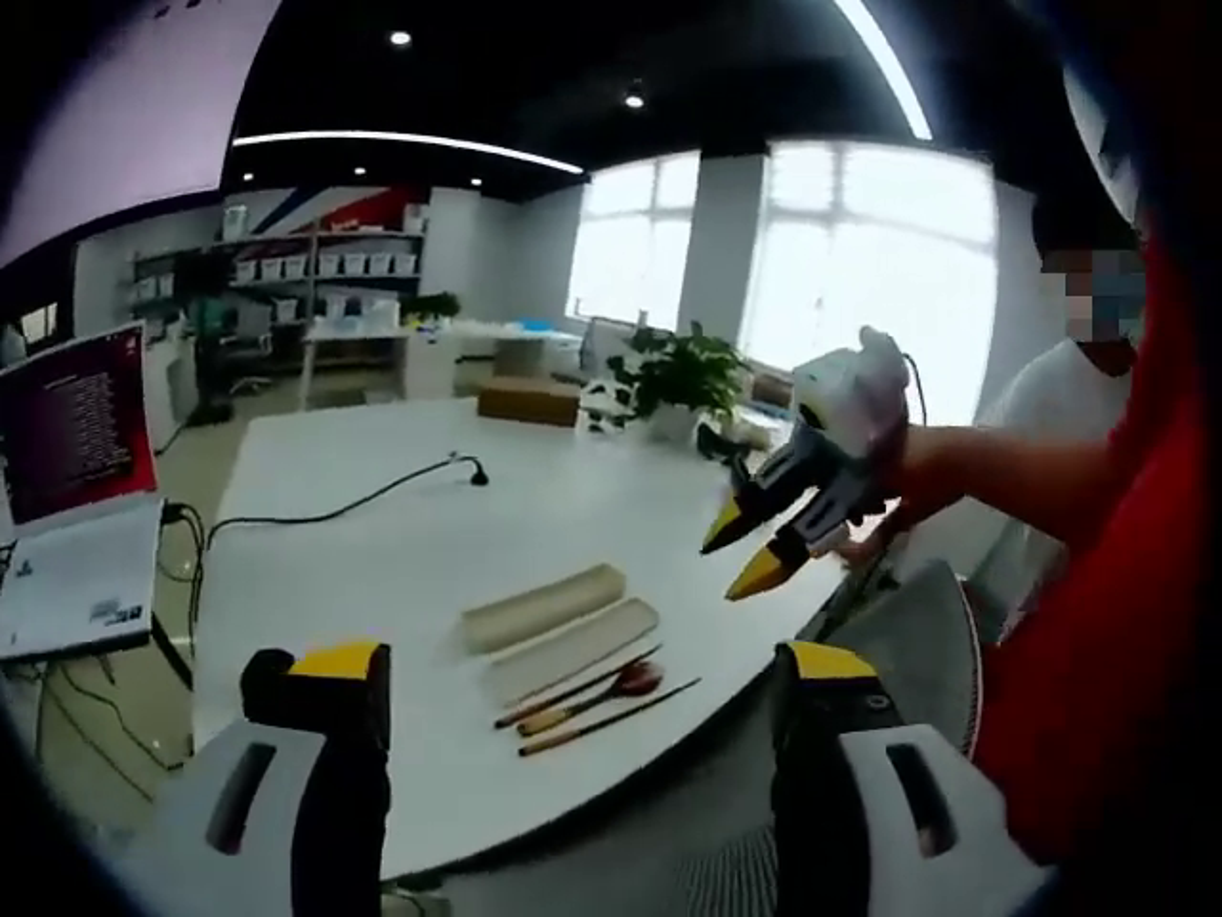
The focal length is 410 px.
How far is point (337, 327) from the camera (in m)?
2.745
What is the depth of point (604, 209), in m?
4.018
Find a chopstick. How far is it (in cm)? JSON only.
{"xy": [527, 749], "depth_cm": 30.5}
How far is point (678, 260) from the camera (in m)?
3.344
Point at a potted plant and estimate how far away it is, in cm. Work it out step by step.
Pixel: (676, 377)
Endpoints: (607, 365), (737, 395)
Apparent size = sqrt((737 - 607)^2 + (395 - 365)^2) = 133 px
True size: about 40.8 cm
Distance = focal length * true size / apparent size = 410 * 40.8 / 133 = 125.8 cm
